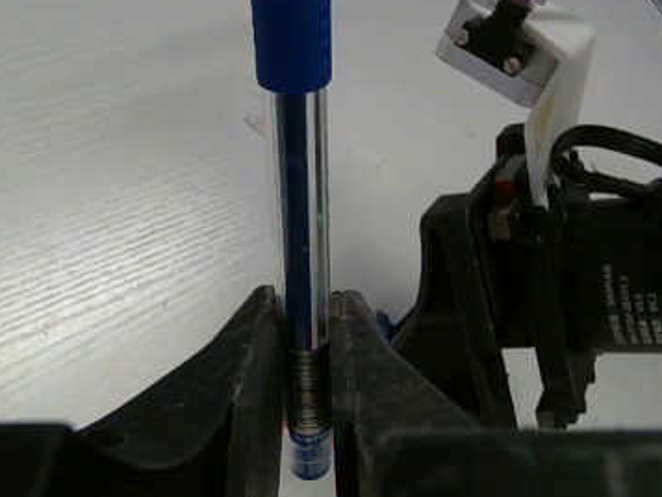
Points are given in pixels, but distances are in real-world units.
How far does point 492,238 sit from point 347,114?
0.198 meters

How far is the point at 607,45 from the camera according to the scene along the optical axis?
1.855ft

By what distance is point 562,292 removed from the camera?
23.4cm

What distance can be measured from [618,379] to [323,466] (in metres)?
0.322

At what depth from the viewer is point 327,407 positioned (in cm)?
13.3

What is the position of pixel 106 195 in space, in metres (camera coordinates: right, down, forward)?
(-0.100, -0.024, 0.325)

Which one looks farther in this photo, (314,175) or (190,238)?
(190,238)

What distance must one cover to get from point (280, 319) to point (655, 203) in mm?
154

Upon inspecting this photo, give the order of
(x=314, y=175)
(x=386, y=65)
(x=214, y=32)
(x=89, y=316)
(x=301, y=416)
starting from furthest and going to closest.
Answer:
(x=386, y=65)
(x=214, y=32)
(x=89, y=316)
(x=301, y=416)
(x=314, y=175)

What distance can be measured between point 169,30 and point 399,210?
15.6 cm

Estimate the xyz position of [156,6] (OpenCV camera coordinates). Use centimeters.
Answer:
(-9.3, -12.9, 38.3)

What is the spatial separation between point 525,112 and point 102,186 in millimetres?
290

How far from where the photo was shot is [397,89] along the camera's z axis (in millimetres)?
438

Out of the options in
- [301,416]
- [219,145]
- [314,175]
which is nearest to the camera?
[314,175]

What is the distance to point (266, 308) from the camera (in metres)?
0.128

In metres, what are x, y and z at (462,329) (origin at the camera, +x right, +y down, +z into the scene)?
(0.043, 0.026, 0.235)

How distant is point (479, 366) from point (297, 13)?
0.553 feet

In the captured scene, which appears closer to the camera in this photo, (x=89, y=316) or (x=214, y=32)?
(x=89, y=316)

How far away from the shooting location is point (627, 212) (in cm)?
23.2

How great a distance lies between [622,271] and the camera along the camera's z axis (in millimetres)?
229

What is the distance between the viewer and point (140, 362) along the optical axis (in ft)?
0.987

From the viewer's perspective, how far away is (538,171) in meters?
0.236

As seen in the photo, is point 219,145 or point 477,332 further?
point 219,145
